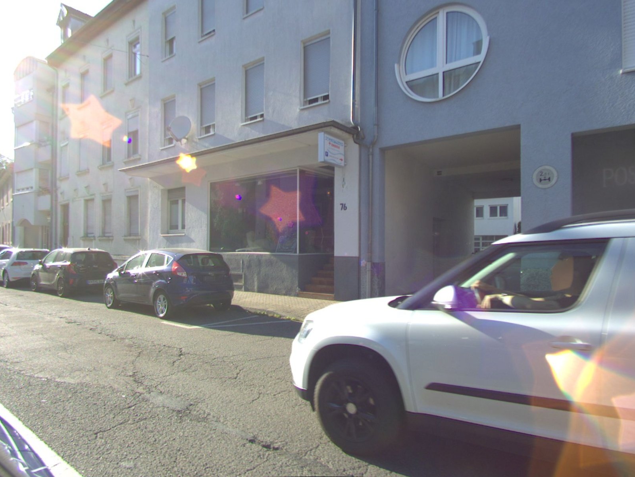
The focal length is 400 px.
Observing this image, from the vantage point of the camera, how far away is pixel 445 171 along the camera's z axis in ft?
42.5

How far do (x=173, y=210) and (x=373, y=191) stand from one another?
30.5ft

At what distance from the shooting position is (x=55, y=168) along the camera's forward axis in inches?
865

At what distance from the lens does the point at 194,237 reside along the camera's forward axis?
13595 mm

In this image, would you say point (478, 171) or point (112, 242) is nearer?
point (478, 171)

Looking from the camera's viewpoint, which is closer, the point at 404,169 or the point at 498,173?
the point at 404,169

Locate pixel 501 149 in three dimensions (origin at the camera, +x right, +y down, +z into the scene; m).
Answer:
(4.72, -2.20, 10.08)

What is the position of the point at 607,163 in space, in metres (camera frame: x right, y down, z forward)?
(5.87, -1.47, 7.95)

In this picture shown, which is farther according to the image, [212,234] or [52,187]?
[52,187]

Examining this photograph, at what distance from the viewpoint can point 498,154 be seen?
10.6 metres

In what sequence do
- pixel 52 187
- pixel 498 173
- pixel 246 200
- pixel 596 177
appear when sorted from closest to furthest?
pixel 596 177 < pixel 498 173 < pixel 246 200 < pixel 52 187

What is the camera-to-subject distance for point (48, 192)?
937 inches

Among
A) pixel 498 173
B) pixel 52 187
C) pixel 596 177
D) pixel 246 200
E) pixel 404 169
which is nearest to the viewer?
pixel 596 177

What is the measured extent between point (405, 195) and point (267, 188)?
431 cm

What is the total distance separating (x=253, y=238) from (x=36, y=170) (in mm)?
16279

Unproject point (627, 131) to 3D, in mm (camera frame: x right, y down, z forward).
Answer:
(5143, -1722, 6508)

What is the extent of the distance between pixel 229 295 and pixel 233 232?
4333mm

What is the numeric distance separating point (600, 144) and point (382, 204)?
4.60m

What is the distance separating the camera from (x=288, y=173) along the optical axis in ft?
35.8

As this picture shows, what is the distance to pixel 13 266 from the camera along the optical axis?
49.1ft

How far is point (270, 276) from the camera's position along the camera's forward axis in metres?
11.2

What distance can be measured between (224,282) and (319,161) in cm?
387

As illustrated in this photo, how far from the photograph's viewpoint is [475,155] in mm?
10704
